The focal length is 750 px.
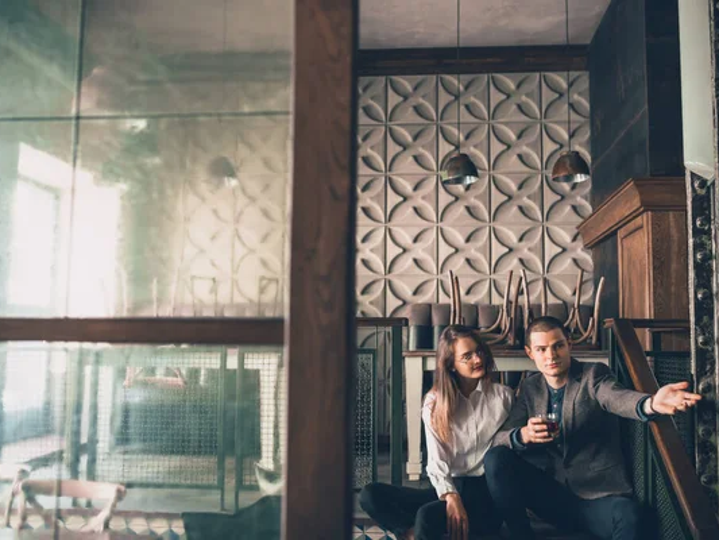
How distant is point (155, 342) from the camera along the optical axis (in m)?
1.35

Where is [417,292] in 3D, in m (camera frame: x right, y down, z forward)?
(0.56, 0.21, 7.21)

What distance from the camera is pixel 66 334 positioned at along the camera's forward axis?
1366 millimetres

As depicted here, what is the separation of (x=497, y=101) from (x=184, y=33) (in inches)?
247

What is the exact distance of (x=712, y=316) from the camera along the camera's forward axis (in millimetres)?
2438

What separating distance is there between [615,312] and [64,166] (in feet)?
17.6

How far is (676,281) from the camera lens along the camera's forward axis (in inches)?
197

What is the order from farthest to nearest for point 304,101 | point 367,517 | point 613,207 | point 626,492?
1. point 613,207
2. point 367,517
3. point 626,492
4. point 304,101

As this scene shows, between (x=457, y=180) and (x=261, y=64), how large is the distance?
16.4 feet

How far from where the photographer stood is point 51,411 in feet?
4.60

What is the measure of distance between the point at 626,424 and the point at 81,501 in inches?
87.0

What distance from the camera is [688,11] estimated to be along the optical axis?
258cm

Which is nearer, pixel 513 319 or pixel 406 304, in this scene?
pixel 513 319

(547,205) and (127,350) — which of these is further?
(547,205)

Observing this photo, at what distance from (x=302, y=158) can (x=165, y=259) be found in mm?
326

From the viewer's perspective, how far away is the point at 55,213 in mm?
1411

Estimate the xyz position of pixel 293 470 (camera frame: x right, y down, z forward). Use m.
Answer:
(-0.11, 0.33, 1.24)

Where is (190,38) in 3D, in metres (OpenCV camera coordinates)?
(-0.32, -0.43, 1.41)

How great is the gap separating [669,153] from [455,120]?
2578 millimetres

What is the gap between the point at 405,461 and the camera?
6176 millimetres

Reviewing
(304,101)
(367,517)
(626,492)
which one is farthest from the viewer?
(367,517)

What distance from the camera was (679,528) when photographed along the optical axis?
2350mm
